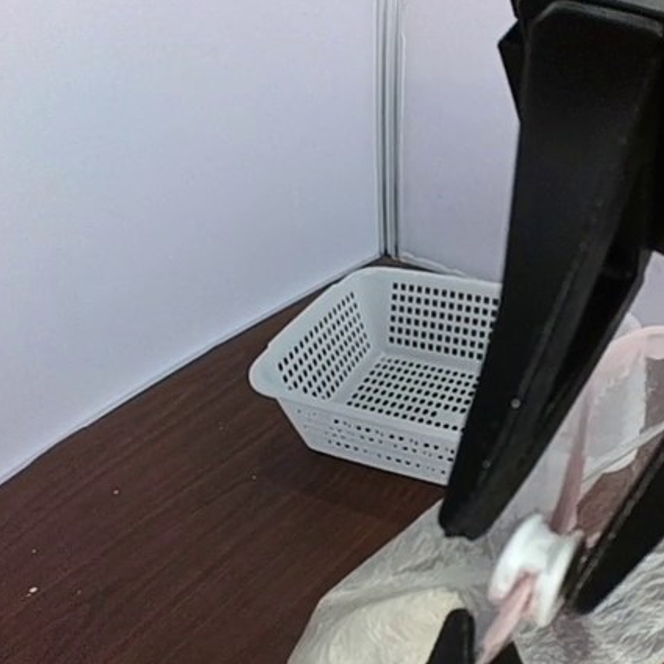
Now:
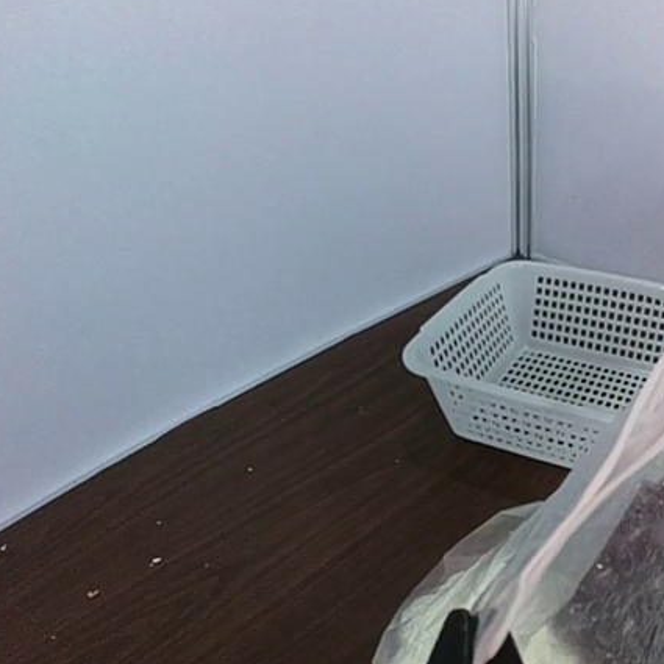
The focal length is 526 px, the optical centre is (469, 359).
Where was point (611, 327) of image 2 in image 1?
[467, 331]
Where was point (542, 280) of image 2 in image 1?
[397, 286]
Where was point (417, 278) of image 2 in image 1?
[281, 284]
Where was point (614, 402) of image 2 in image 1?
[469, 408]
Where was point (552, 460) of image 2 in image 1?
[402, 471]
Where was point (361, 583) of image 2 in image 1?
[222, 603]
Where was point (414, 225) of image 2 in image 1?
[276, 231]
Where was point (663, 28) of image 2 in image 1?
hidden
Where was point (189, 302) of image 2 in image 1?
[52, 323]
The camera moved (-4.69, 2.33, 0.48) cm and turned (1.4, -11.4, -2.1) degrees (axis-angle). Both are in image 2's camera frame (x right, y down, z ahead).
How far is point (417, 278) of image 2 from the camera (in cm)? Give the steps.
Same point in image 1: (281, 284)
Lens distortion: too large to triangulate
Depth by eye ~ 81.9 cm
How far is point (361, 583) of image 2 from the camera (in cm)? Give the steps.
Same point in image 1: (222, 603)
Lens distortion: too large to triangulate
Depth by eye ~ 38.9 cm
